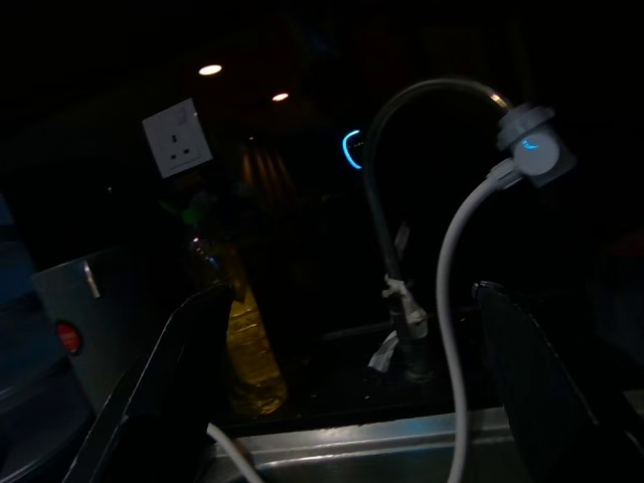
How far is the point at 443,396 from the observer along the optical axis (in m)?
0.414

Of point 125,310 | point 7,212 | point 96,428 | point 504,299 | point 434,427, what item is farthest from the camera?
point 7,212

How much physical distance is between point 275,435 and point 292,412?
3.1 cm

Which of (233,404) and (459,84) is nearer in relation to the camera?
(459,84)

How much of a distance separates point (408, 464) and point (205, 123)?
45.2 cm

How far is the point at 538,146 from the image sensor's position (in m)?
0.276

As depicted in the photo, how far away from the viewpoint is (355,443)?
0.420 meters

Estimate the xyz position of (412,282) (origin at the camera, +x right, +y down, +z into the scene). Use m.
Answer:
(0.097, 0.053, 0.438)

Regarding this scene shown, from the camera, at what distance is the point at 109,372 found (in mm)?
461

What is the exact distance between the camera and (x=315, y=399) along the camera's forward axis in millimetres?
475

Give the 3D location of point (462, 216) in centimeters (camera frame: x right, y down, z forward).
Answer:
(11.0, -1.3, 31.9)

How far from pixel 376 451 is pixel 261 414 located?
5.97 inches

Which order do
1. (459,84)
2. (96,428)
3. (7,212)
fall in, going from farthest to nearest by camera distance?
(7,212) → (459,84) → (96,428)

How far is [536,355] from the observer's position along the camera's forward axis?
0.077 metres

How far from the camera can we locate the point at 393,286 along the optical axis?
0.430m

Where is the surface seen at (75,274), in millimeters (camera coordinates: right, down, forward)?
(-279, 47, 452)

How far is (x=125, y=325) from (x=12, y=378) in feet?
0.605

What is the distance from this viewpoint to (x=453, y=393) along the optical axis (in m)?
0.411

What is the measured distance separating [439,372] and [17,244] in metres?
0.592

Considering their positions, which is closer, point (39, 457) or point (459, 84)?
point (459, 84)

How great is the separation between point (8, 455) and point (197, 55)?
557 mm

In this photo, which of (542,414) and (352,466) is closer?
(542,414)

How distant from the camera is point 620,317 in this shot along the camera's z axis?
373mm
